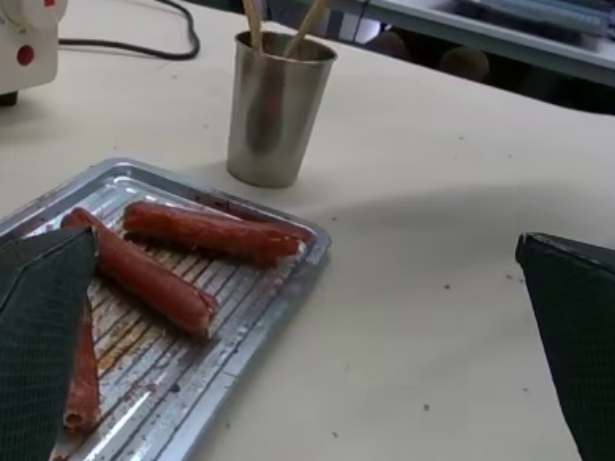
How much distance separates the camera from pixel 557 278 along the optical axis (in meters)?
0.094

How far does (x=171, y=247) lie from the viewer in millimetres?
310

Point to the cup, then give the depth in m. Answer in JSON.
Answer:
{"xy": [279, 106], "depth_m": 0.373}

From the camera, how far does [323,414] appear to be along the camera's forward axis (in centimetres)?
23.8

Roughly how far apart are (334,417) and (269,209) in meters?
0.145

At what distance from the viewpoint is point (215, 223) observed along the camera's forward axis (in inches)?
12.19

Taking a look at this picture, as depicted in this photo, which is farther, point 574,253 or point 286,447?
point 286,447

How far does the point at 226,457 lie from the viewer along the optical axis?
0.693 feet

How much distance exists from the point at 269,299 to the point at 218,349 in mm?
45

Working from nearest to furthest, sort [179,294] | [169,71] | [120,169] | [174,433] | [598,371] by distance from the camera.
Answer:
[598,371] < [174,433] < [179,294] < [120,169] < [169,71]

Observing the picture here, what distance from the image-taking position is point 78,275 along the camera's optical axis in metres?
0.092

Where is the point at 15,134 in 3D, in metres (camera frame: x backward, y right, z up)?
(-0.385, -0.187, 0.061)

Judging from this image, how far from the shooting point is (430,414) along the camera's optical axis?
25.0 cm

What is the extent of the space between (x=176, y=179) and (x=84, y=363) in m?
0.168

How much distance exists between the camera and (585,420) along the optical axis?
0.284ft

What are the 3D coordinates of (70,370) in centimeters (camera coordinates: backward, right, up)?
(-8.8, -3.4, -2.0)

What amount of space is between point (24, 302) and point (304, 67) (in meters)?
0.306

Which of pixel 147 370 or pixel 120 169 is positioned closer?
pixel 147 370
